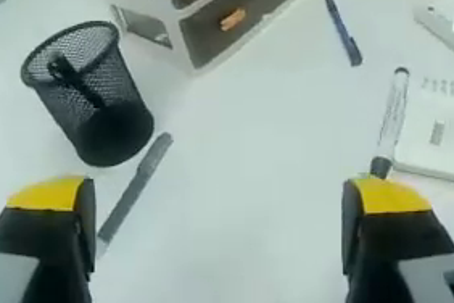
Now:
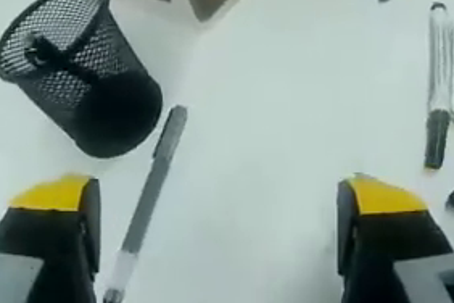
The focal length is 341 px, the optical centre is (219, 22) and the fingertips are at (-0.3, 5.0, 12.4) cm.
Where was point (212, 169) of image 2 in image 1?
[184, 186]
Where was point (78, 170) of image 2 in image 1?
[74, 171]
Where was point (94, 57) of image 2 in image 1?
[101, 84]
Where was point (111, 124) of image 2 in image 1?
[108, 141]
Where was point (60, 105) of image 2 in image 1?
[68, 116]
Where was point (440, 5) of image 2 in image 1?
[403, 70]
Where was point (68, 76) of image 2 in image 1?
[79, 95]
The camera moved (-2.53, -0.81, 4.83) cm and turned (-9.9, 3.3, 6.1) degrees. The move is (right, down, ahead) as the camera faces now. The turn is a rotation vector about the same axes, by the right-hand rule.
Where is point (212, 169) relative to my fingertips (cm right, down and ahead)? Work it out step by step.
Same point in image 1: (184, 186)
Lens distortion: too large to triangulate
Depth: about 19.4 cm
Right of the camera: about -0.4 cm
Down from the camera: about 8.9 cm
From the fingertips = (right, down, depth) - fingertips = (-0.4, 8.9, 19.4) - (-0.3, 5.0, 12.4) = (-0.1, 3.9, 7.0) cm
If I closed now, would that point be between the fingertips? no
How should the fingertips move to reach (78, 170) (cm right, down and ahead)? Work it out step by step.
Same point in image 1: (74, 171)
Lens distortion: too large to triangulate
Depth: about 21.8 cm
Right of the camera: about -10.4 cm
Down from the camera: about 10.8 cm
From the fingertips = (right, down, depth) - fingertips = (-10.4, 10.8, 21.8) - (-0.3, 5.0, 12.4) = (-10.1, 5.8, 9.4) cm
If I closed now, would that point be between the fingertips? no
